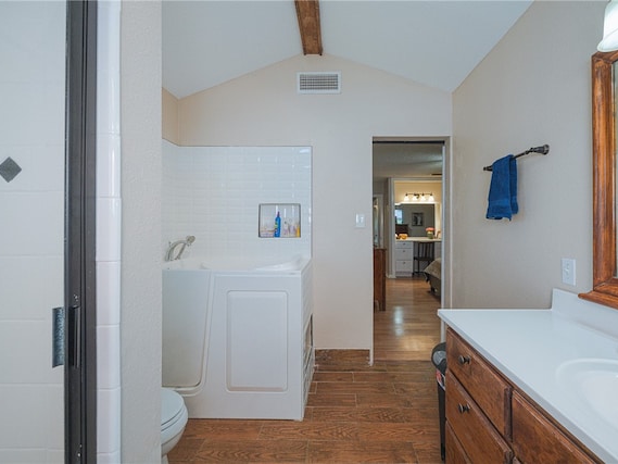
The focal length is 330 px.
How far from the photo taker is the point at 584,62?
1265mm

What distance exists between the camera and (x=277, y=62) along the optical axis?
2826 millimetres

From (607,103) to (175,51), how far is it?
253 centimetres

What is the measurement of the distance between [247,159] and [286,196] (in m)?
0.47

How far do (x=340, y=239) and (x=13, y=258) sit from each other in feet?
7.77

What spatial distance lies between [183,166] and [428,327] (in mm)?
3119

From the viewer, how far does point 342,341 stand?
2.84 meters

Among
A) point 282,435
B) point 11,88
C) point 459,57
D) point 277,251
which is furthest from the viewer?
point 277,251

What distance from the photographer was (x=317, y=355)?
284 cm

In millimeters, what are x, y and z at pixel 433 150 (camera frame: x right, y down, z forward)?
(1892, -1231, 4910)

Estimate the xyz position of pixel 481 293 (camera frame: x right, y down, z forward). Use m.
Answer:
(1.16, 0.42, 2.17)

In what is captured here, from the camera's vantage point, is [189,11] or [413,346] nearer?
[189,11]

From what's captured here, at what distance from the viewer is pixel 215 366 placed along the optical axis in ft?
6.88

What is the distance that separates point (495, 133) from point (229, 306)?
197cm

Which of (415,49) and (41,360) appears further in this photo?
(415,49)

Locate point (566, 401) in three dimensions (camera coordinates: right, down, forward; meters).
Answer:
(0.55, 0.36, 0.69)

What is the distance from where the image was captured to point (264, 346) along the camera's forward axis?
2.07 metres

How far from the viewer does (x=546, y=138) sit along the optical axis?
149cm

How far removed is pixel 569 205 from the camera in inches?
53.0

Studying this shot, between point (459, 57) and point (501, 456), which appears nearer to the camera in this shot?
point (501, 456)

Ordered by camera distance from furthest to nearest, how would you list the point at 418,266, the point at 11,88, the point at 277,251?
the point at 418,266
the point at 277,251
the point at 11,88

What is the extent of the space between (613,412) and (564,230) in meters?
0.83

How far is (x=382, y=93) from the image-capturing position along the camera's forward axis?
2.80 m
